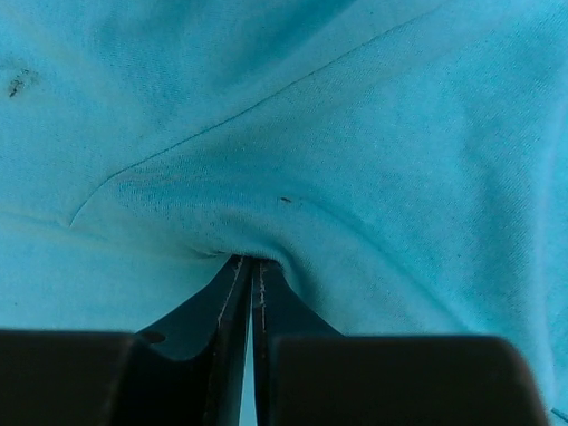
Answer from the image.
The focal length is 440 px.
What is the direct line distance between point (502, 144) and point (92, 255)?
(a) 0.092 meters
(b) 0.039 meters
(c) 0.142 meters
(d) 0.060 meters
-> (c)
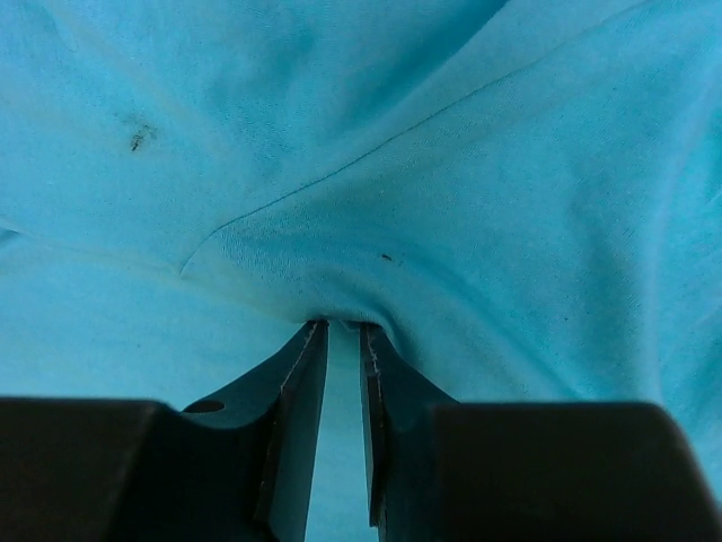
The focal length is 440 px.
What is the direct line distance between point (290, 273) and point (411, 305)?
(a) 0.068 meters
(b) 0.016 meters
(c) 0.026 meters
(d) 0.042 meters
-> (d)
